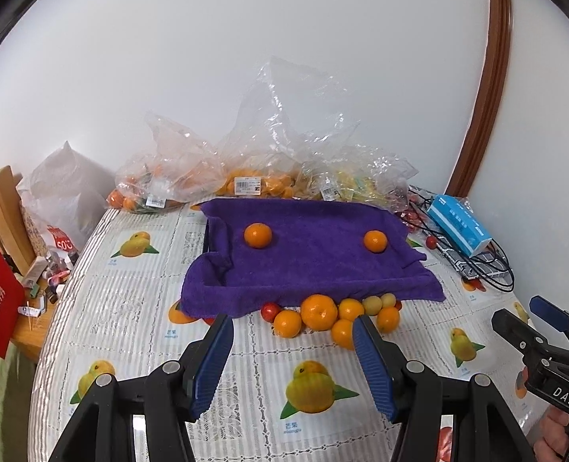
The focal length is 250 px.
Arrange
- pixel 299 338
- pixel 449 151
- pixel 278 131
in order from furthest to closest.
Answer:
1. pixel 449 151
2. pixel 278 131
3. pixel 299 338

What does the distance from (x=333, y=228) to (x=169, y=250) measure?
0.954 feet

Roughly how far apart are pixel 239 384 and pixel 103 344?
0.177 m

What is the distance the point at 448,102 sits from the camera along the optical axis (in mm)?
511

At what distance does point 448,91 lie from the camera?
491 mm

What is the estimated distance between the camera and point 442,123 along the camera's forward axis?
0.554m

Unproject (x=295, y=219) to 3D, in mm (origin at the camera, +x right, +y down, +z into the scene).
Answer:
(21, -21, 450)

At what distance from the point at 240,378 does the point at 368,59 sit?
2.143ft

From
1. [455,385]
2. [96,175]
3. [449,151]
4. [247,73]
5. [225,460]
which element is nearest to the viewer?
[455,385]

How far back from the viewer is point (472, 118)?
1.753 feet

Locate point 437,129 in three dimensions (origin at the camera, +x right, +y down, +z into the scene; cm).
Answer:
(43.6, -30.9, 56.7)

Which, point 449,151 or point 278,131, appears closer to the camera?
point 278,131

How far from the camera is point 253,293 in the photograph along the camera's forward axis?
275 millimetres

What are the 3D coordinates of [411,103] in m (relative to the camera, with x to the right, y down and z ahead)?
(0.326, -0.348, 0.520)

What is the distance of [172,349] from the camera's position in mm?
233

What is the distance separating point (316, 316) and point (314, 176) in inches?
11.32

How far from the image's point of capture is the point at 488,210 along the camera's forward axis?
548mm

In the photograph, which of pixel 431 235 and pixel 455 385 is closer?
pixel 455 385

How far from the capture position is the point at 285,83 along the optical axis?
1.130ft

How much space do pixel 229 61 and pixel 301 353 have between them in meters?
0.552

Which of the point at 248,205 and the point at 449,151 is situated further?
the point at 449,151

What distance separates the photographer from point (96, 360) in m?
0.193

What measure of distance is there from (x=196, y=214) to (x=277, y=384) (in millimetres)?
329
